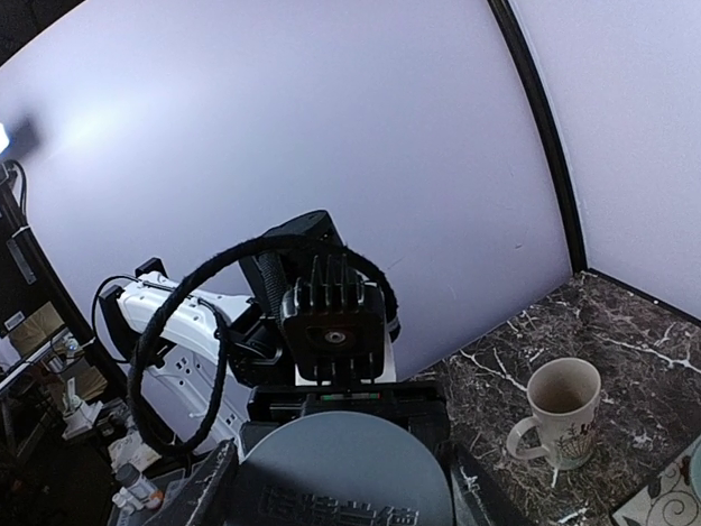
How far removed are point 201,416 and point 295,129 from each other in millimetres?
473

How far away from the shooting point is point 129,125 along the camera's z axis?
21.70 inches

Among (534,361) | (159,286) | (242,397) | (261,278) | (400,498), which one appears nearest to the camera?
(400,498)

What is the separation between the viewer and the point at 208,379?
478 mm

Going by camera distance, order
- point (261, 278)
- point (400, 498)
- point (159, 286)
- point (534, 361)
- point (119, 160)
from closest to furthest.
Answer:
point (400, 498)
point (261, 278)
point (159, 286)
point (119, 160)
point (534, 361)

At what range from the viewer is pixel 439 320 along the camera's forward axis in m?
0.78

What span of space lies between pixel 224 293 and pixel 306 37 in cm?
47.5

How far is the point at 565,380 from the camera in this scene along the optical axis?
41.9 centimetres

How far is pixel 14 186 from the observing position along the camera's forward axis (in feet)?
1.69

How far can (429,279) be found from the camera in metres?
0.75

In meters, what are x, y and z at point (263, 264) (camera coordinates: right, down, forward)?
(-0.052, 0.001, 0.227)

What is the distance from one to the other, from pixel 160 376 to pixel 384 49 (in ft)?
2.07

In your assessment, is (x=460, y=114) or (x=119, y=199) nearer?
(x=119, y=199)

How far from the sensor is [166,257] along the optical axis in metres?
0.63

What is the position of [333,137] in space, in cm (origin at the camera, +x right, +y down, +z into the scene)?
(-2.8, -21.5, 63.6)

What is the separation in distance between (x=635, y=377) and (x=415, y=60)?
0.65 metres

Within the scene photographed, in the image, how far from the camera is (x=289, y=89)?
23.51 inches

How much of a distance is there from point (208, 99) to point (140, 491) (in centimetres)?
76.7

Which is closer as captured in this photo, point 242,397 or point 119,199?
point 242,397

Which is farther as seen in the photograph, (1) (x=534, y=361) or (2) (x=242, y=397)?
(1) (x=534, y=361)

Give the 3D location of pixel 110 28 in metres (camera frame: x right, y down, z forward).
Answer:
(-0.413, -0.409, 0.490)

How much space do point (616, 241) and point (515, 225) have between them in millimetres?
225

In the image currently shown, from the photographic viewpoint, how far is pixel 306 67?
0.59m
